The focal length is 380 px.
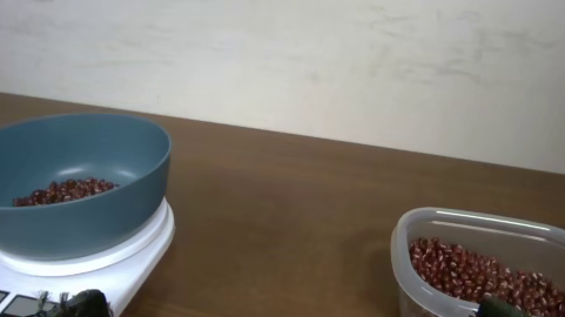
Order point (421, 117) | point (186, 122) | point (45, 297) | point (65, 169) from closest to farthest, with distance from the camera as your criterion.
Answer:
point (45, 297) < point (65, 169) < point (421, 117) < point (186, 122)

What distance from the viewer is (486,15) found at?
0.51 meters

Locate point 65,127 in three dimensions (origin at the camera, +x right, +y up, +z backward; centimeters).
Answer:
(-21.3, 3.0, -38.1)

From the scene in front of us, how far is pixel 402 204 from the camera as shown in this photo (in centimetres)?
46.7

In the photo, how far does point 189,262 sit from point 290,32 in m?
0.37

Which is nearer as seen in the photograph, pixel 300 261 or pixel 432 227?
pixel 432 227

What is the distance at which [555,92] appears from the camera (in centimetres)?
52.7

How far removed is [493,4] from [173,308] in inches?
20.78

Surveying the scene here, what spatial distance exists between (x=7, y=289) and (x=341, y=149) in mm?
446

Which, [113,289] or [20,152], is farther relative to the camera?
[20,152]

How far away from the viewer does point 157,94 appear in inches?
26.24

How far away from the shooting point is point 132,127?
38.5cm

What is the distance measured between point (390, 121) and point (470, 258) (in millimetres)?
321

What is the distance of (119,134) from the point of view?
39.0cm

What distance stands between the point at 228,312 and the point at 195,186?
0.20 m

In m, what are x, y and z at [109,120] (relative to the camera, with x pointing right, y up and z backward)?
(-0.173, 0.038, -0.388)

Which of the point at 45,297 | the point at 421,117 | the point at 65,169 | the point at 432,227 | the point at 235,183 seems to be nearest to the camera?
the point at 45,297

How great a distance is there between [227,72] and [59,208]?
41.2 cm

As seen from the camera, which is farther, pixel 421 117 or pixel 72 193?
pixel 421 117

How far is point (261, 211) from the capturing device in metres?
0.44

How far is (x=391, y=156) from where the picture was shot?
0.59 m

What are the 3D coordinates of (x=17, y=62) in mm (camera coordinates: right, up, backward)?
(-475, 171, -700)

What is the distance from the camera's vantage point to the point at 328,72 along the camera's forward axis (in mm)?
587
